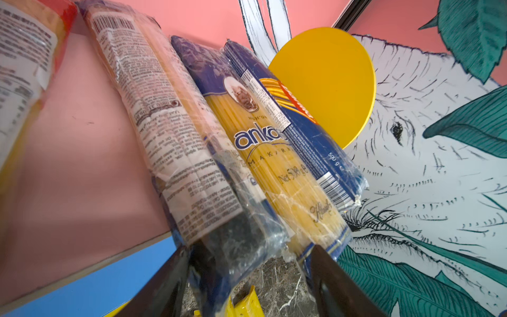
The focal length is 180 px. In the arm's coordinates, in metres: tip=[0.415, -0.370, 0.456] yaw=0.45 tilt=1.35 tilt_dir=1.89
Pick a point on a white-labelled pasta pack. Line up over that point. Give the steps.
White-labelled pasta pack: at (170, 143)
Going straight down, the gripper lands at: (249, 254)
Gap right in the picture: about -0.058 m
Gap up in the picture: about 0.050 m
Picture right, in the arm's axes = (cos(yaw), sin(yaw)) = (cos(0.45), sin(0.45)) = (0.900, 0.435)
Picture up, in the arm's axes = (-sin(yaw), cos(yaw)) = (-0.435, 0.900)
Move = gap right * picture right + gap up * picture up = -0.058 * (0.900, 0.435) + 0.050 * (-0.435, 0.900) = (-0.074, 0.020) m
New position = tip + move = (0.415, -0.370) + (-0.074, 0.020) = (0.341, -0.350) m
Distance to move = sqrt((-0.074)^2 + 0.020^2) = 0.077 m
Lined up before the move (within 0.02 m)? 0.077 >= 0.02, so no
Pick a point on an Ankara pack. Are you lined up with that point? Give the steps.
Ankara pack: at (274, 153)
Going straight down, the gripper lands at: (249, 254)
Gap right in the picture: about 0.023 m
Gap up in the picture: about 0.082 m
Picture right, in the arm's axes = (cos(yaw), sin(yaw)) = (cos(0.45), sin(0.45)) = (0.900, 0.435)
Picture up, in the arm's axes = (-sin(yaw), cos(yaw)) = (-0.435, 0.900)
Move = gap right * picture right + gap up * picture up = 0.023 * (0.900, 0.435) + 0.082 * (-0.435, 0.900) = (-0.015, 0.084) m
New position = tip + move = (0.415, -0.370) + (-0.015, 0.084) = (0.400, -0.286) m
Distance to move = sqrt((-0.015)^2 + 0.084^2) = 0.085 m
Lined up (within 0.02 m)? 0.085 >= 0.02, so no
